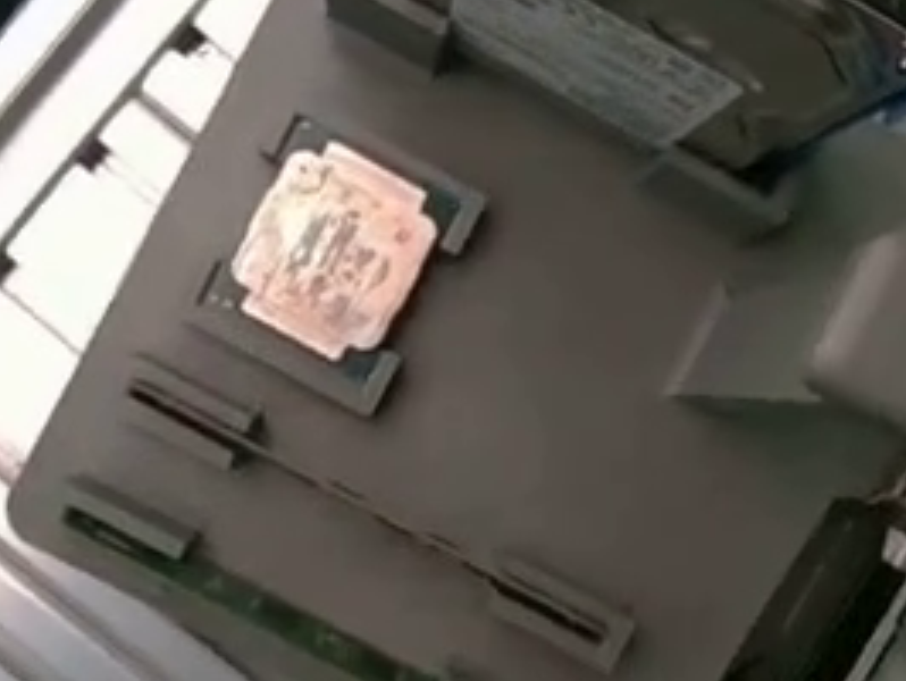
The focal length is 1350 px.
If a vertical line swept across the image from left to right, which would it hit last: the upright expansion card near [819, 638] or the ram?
the upright expansion card
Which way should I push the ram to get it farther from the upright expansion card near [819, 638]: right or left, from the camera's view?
left
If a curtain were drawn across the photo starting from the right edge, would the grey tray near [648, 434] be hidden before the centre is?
yes
